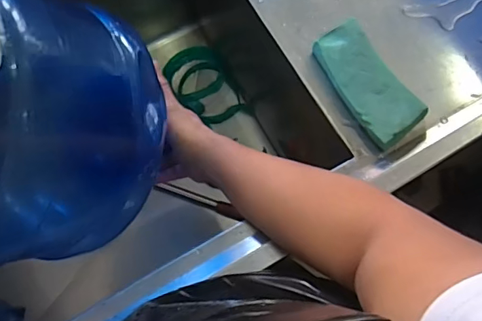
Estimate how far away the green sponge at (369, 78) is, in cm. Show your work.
Endpoints: (324, 33), (408, 134)
True size: about 14.6 cm
Apparent size = sqrt((408 - 324)^2 + (134 - 33)^2) = 131 px
Focal length: about 470 px
Distance = focal length * true size / apparent size = 470 * 14.6 / 131 = 52.4 cm
